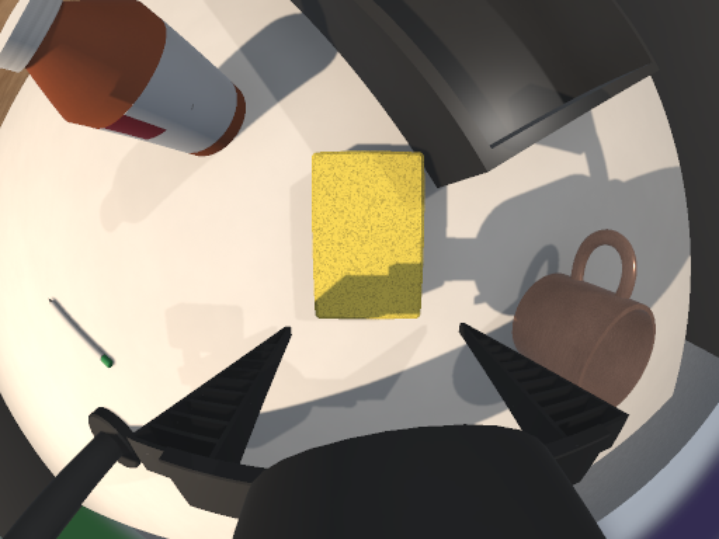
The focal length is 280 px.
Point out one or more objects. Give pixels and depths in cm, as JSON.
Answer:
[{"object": "bottle", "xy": [135, 86], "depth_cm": 6.5}, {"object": "sponge", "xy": [368, 233], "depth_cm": 13.6}, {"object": "mug", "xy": [580, 320], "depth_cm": 11.6}, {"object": "pen", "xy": [80, 334], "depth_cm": 18.6}]

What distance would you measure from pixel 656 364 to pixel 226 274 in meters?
0.472

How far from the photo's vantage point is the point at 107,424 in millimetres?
195

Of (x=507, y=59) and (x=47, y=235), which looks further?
(x=47, y=235)

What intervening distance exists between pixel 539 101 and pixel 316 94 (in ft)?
0.512

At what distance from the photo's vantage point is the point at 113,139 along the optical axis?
0.156 meters

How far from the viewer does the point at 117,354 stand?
0.195 meters

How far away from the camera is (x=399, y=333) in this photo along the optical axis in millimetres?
183

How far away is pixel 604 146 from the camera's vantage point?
152mm

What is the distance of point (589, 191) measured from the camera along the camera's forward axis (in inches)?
6.31

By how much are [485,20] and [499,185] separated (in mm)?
132

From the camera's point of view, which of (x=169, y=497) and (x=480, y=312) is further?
(x=169, y=497)

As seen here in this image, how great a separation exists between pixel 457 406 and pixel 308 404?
116 millimetres

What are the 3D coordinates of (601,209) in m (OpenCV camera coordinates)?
(0.193, -0.048, 0.163)

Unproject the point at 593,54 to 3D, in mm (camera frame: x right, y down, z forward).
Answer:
(175, -161, 112)

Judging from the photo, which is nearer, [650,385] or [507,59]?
[507,59]

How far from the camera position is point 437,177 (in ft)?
0.494

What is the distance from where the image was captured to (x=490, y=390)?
19.2 centimetres
